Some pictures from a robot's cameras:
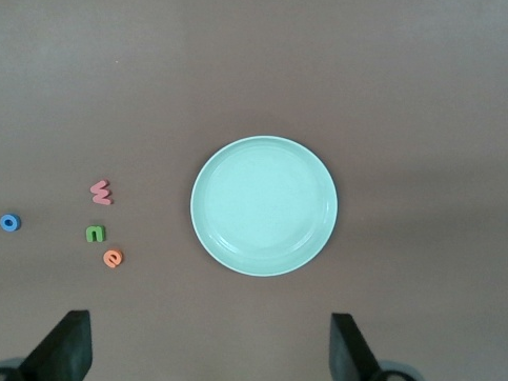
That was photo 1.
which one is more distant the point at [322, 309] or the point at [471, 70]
The point at [322, 309] is the farther one.

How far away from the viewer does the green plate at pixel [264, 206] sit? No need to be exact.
The camera is 574 millimeters from the green plate at pixel [264, 206].

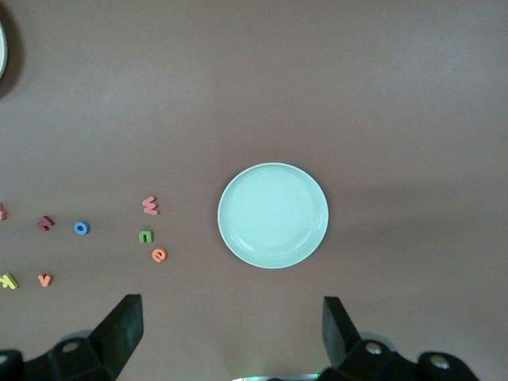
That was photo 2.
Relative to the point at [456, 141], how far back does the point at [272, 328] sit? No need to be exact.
It's 84 millimeters farther away.

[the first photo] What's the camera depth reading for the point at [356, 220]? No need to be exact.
About 584 millimeters from the camera.

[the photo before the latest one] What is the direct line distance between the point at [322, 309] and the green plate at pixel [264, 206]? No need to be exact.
Best guess: 182 millimeters.

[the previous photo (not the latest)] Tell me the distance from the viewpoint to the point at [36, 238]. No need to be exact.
Looks like 584 millimeters.

